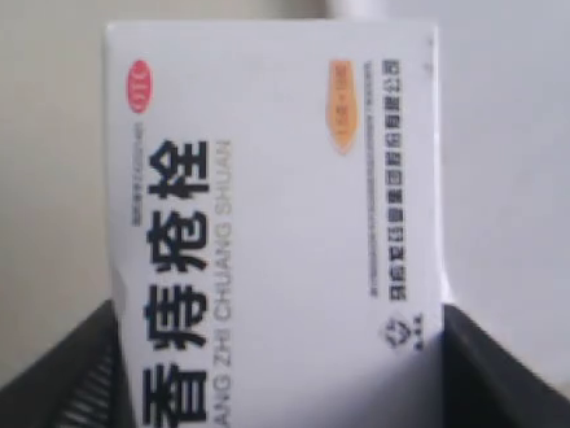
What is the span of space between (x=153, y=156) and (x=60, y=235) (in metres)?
0.102

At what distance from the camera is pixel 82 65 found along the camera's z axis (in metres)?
0.189

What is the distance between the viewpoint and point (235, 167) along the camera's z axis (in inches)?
3.73

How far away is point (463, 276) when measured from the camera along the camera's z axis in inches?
7.40

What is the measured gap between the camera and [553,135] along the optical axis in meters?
0.190

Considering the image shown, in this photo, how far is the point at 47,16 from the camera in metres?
0.189

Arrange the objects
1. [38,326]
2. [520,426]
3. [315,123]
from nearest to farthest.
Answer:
[520,426], [315,123], [38,326]

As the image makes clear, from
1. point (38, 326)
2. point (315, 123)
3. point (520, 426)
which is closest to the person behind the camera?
point (520, 426)

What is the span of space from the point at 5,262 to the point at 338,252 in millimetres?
124

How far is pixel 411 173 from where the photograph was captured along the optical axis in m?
0.096

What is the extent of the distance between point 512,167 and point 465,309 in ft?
0.144

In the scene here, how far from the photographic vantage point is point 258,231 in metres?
0.095

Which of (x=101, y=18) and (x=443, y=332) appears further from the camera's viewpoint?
(x=101, y=18)

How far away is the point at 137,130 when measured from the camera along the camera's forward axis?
0.094 metres

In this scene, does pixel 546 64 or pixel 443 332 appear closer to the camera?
pixel 443 332

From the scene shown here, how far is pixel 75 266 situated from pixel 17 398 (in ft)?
0.362

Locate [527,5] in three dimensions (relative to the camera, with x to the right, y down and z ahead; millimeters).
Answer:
(74, -63, 193)

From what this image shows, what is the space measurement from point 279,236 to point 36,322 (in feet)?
0.377

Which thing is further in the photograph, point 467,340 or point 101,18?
point 101,18

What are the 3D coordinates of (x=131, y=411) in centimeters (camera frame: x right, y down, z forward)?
(-2.2, 2.8, 9.4)

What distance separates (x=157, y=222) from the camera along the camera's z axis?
9.4 centimetres

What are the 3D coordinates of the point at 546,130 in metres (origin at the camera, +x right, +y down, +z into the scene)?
(0.078, -0.025, 0.190)

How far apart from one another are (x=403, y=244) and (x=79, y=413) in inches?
1.97
